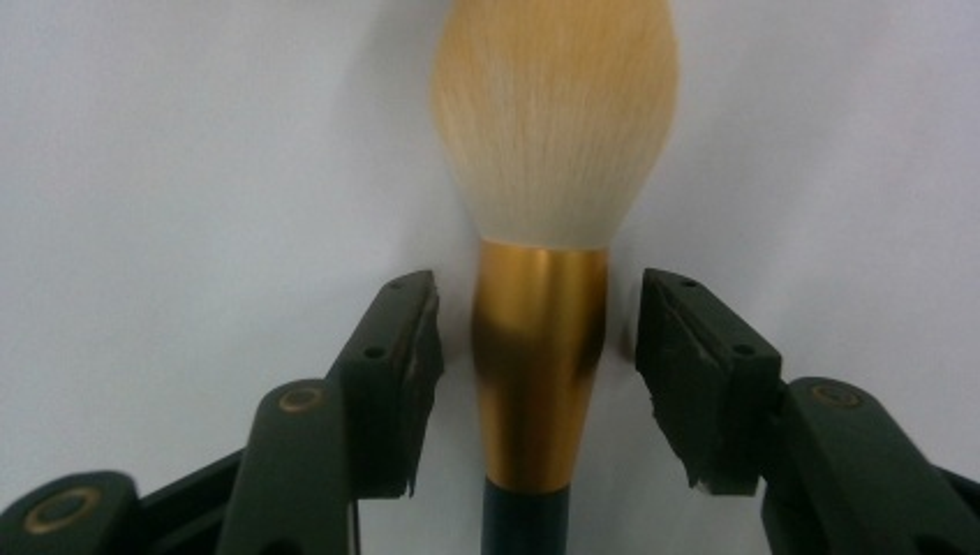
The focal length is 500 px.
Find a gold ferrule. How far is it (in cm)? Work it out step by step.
Location: (539, 306)
Endpoints: (476, 364), (591, 373)
Apparent span = √((591 - 476)² + (373 - 364)²) = 115 px
True span ≈ 1.8 cm
Distance = focal length × true span / apparent span = 500 × 1.8 / 115 = 7.8 cm
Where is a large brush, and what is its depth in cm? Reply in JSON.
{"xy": [555, 75], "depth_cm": 6.1}
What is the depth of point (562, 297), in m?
0.072
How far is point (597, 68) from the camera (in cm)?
6.2
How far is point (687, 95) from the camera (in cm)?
10.6
